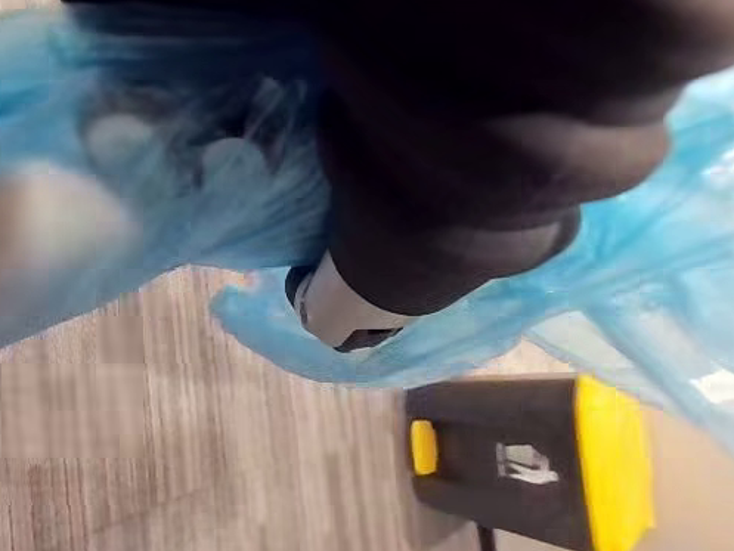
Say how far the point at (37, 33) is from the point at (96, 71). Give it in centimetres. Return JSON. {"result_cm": 1.9}
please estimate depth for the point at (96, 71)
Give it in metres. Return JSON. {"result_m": 0.066}
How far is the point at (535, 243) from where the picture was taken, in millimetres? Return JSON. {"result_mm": 83}
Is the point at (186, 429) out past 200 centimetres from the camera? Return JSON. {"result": false}
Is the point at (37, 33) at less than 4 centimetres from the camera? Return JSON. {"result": false}
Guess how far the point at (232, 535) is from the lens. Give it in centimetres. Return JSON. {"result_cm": 79.6}
